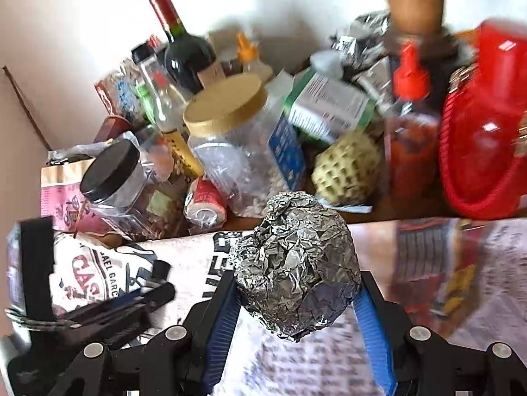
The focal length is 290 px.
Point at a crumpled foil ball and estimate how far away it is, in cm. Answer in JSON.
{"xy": [298, 258], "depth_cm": 10.9}
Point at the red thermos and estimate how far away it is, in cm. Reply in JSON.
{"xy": [497, 124], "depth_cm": 17.4}
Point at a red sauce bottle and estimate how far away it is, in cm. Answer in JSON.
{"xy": [411, 133], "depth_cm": 25.9}
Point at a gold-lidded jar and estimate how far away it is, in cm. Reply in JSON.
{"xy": [233, 133], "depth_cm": 26.5}
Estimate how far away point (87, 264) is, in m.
0.350
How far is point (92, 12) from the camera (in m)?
0.391
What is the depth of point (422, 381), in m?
0.056
